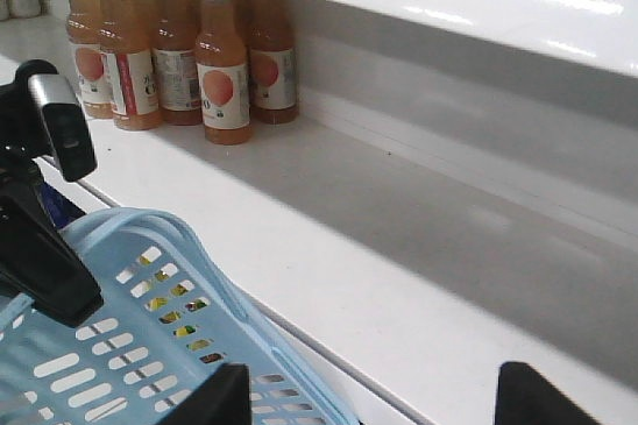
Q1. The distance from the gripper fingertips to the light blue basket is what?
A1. ~0.358 metres

